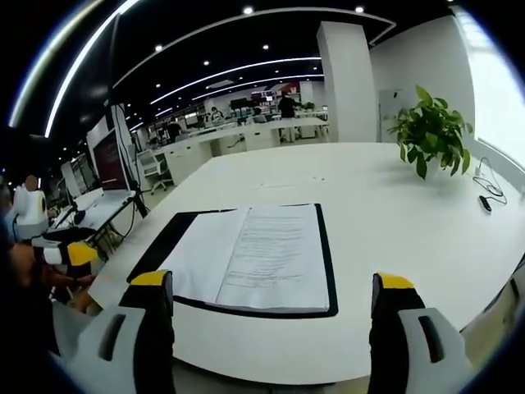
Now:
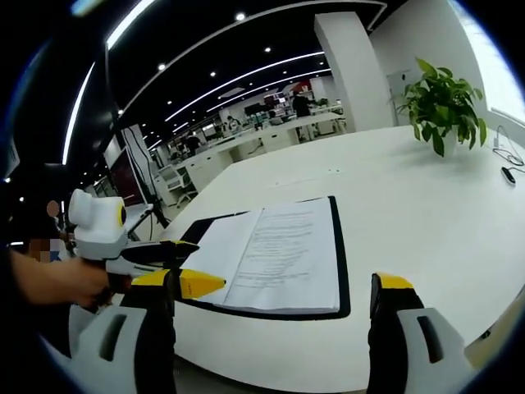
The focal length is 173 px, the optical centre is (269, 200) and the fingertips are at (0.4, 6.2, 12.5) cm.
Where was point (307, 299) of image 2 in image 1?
[299, 299]
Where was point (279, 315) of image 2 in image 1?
[271, 314]
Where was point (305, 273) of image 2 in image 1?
[296, 276]
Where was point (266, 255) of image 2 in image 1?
[255, 256]
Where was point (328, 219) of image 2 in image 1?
[315, 226]
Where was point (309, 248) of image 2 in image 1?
[299, 252]
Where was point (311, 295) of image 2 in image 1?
[302, 295]
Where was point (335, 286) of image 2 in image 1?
[324, 288]
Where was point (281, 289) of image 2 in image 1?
[273, 289]
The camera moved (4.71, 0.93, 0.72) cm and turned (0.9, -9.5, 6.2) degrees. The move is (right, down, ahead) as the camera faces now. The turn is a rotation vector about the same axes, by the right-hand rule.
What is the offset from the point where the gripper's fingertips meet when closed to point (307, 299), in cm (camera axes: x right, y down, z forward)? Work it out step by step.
In image 1: (299, 299)
Lens distortion: large, but it mostly cancels out here
Corrected for the turn = (299, 299) rotated by (-0.9, 9.5, -6.2) degrees = (342, 302)
Parallax in x = 342 − 307 = 35 px
Pixels from centre = 342 − 269 = 73 px
Depth = (focal length × move right − pixels from centre × move ahead) / parallax = (173 × 4.71 − 73 × 0.72) / 35 = (814.83 − 52.56) / 35 = 762.27 / 35 = 21.8 cm
Right of the camera ≈ 5.5 cm
Down from the camera ≈ 14.2 cm
From the fingertips = (right, down, depth) − fingertips = (5.5, 14.2, 21.8) − (0.4, 6.2, 12.5) = (5.1, 8.0, 9.3) cm
If I closed now, would that point be between the fingertips? no
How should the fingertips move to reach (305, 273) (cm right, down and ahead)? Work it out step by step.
In image 1: (296, 276)
Lens distortion: small
Corrected for the turn = (296, 276) rotated by (-0.9, 9.5, -6.2) degrees = (336, 278)
Parallax in x = 336 − 305 = 31 px
Pixels from centre = 336 − 269 = 67 px
Depth = (focal length × move right − pixels from centre × move ahead) / parallax = (173 × 4.71 − 67 × 0.72) / 31 = (814.83 − 48.24) / 31 = 766.59 / 31 = 24.7 cm
Right of the camera ≈ 5.6 cm
Down from the camera ≈ 11.2 cm
From the fingertips = (right, down, depth) − fingertips = (5.6, 11.2, 24.7) − (0.4, 6.2, 12.5) = (5.2, 5.0, 12.2) cm
If I closed now, would that point be between the fingertips? no
